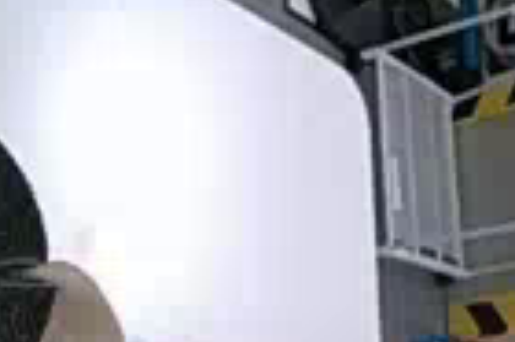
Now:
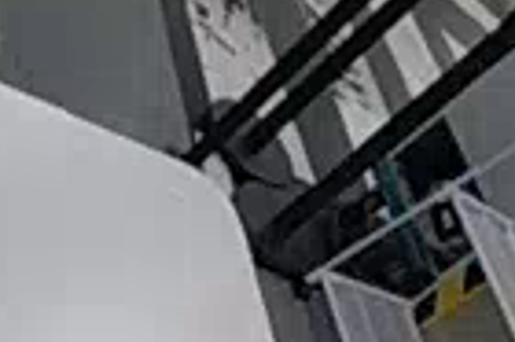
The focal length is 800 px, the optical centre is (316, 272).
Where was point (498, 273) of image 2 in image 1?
out of view
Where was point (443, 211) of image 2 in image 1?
[512, 19]
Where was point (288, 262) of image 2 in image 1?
[348, 34]
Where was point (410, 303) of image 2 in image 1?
[452, 100]
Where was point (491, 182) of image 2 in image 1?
out of view
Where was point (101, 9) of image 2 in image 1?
out of view
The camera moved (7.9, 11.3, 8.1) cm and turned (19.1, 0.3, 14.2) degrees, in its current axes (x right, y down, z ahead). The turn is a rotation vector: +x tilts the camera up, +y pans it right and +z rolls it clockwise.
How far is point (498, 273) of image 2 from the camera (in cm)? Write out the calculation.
Same point in image 1: out of view, so can't triangulate
Depth ~ 180.4 cm
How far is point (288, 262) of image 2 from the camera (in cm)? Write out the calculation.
Same point in image 1: (348, 34)
Lens distortion: small
With the camera's turn undone = (348, 34) rotated by (-19.1, -0.3, -14.2) degrees = (318, 305)
Shift in y = 305 - 262 = 43 px
Pixels from centre = 305 - 272 = 33 px
Depth = (focal length * move down - pixels from centre * move ahead) / shift = (800 * 11.3 - 33 * 8.1) / 43 = (9040 - 267.3) / 43 = 8772.7 / 43 = 204.0 cm
